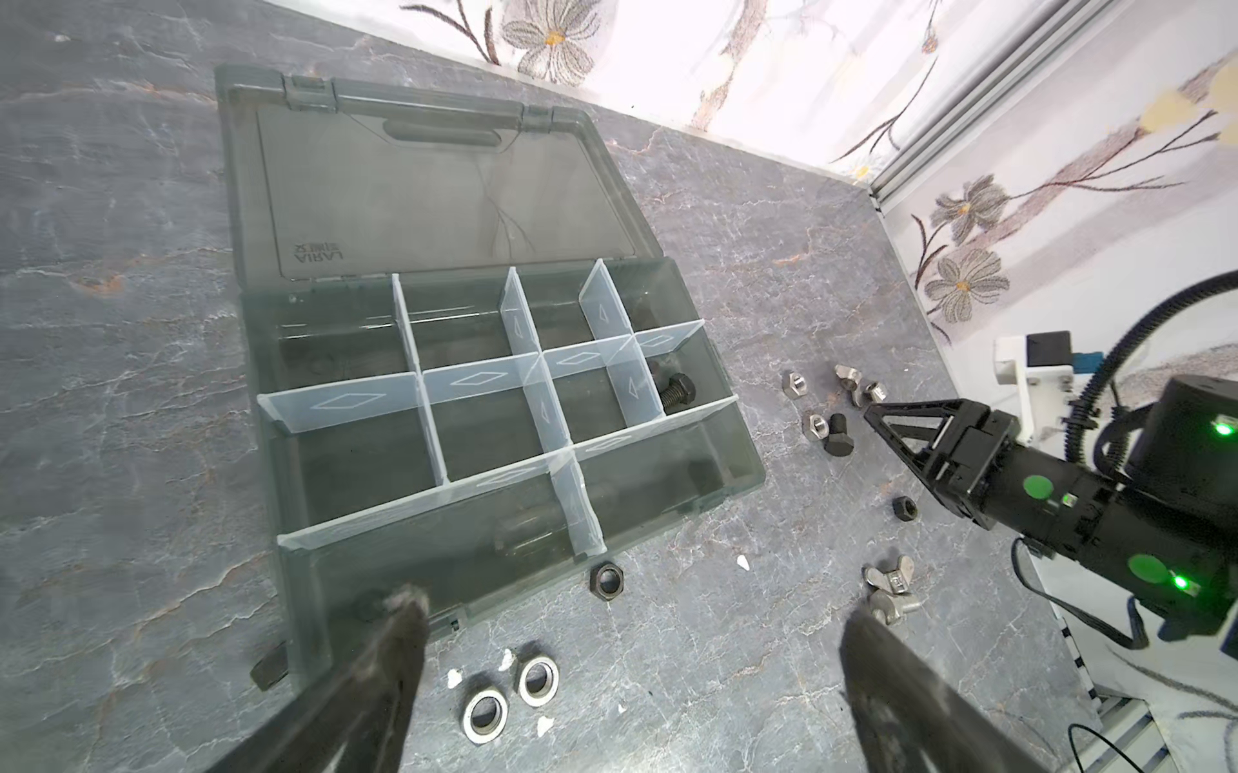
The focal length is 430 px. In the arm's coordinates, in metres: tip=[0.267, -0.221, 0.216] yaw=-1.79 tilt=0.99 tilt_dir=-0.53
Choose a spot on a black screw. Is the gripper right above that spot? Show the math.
Black screw: at (681, 390)
Spot straight below the gripper: (482, 618)
Gap right in the image ≈ 0.136 m
Gap up in the image ≈ 0.159 m
Image right, in the arm's axes = (cos(yaw), sin(yaw)) = (cos(-1.79), sin(-1.79)) = (-0.217, -0.976)
Image up, in the arm's axes = (-sin(yaw), cos(yaw)) = (0.976, -0.217)
Move = gap right × image right + gap up × image up = 0.136 × (-0.217, -0.976) + 0.159 × (0.976, -0.217) = (0.126, -0.167) m
Target = tip + move = (0.267, -0.221) + (0.126, -0.167) = (0.393, -0.388) m
Distance to move = √(0.126² + (-0.167)²) = 0.209 m
Lined up (within 0.02 m)? 0.209 ≥ 0.02, so no
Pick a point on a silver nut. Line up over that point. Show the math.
Silver nut: at (793, 382)
Spot straight below the gripper: (482, 618)
Gap right in the image ≈ 0.280 m
Gap up in the image ≈ 0.202 m
Image right, in the arm's axes = (cos(yaw), sin(yaw)) = (cos(-1.79), sin(-1.79)) = (-0.217, -0.976)
Image up, in the arm's axes = (-sin(yaw), cos(yaw)) = (0.976, -0.217)
Move = gap right × image right + gap up × image up = 0.280 × (-0.217, -0.976) + 0.202 × (0.976, -0.217) = (0.136, -0.317) m
Target = tip + move = (0.267, -0.221) + (0.136, -0.317) = (0.403, -0.538) m
Distance to move = √(0.136² + (-0.317)²) = 0.345 m
Lined up to begin with (within 0.02 m)? 0.345 ≥ 0.02, so no
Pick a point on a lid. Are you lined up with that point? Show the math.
Lid: at (376, 178)
Spot straight below the gripper: (482, 618)
Gap right in the image ≈ -0.122 m
Gap up in the image ≈ 0.289 m
Image right, in the arm's axes = (cos(yaw), sin(yaw)) = (cos(-1.79), sin(-1.79)) = (-0.217, -0.976)
Image up, in the arm's axes = (-sin(yaw), cos(yaw)) = (0.976, -0.217)
Move = gap right × image right + gap up × image up = -0.122 × (-0.217, -0.976) + 0.289 × (0.976, -0.217) = (0.309, 0.056) m
Target = tip + move = (0.267, -0.221) + (0.309, 0.056) = (0.576, -0.165) m
Distance to move = √(0.309² + 0.056²) = 0.314 m
Lined up (within 0.02 m)? 0.314 ≥ 0.02, so no
